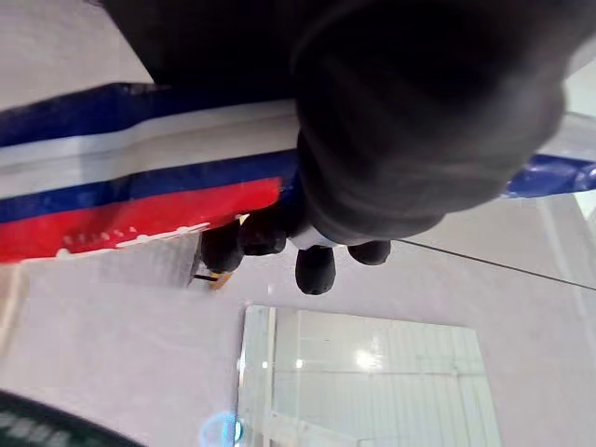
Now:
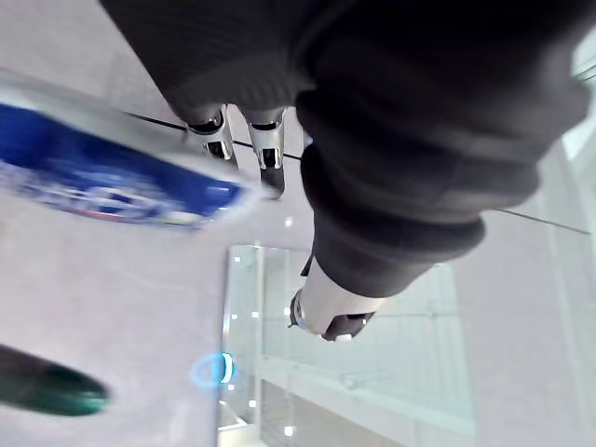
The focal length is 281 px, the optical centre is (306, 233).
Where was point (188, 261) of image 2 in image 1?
[202, 324]
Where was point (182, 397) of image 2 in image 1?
out of view
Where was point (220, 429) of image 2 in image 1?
out of view
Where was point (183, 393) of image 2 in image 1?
out of view
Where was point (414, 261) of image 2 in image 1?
moved
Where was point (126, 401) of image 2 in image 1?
out of view
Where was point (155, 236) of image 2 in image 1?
[173, 298]
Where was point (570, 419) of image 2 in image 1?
out of view
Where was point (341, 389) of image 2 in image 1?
out of view
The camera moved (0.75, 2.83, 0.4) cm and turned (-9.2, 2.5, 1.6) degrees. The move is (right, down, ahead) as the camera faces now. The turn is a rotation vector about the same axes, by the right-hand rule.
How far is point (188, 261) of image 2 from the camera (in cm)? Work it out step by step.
Same point in image 1: (202, 324)
Lens distortion: small
With the camera's turn undone = (202, 324) rotated by (9.2, -2.5, -1.6) degrees = (194, 280)
Shift in y = 280 - 261 = 19 px
Pixels from centre = 280 - 233 = 47 px
Depth = (focal length * move down - pixels from centre * move ahead) / shift = (281 * 2.83 - 47 * 0.4) / 19 = (795.23 - 18.8) / 19 = 776.43 / 19 = 40.9 cm
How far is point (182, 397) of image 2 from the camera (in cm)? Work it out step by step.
Same point in image 1: out of view, so can't triangulate
Estimated depth: about 36.2 cm
